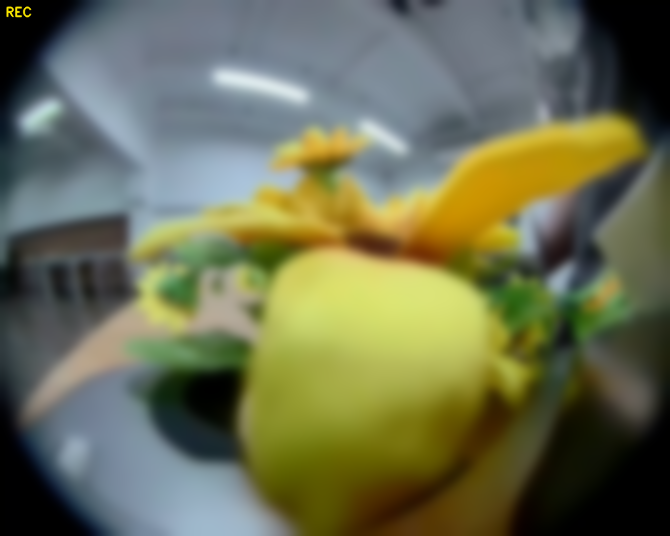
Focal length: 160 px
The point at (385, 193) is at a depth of 4.47 metres.
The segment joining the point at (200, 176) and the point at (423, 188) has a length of 4.91 metres.
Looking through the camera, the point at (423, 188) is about 3.55 metres away.
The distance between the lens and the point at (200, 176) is 2.05 metres.
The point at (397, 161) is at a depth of 3.54 metres.
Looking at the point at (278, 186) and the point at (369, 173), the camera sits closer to the point at (278, 186).
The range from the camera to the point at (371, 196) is 4.16 metres.
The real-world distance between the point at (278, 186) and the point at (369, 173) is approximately 2.56 metres.
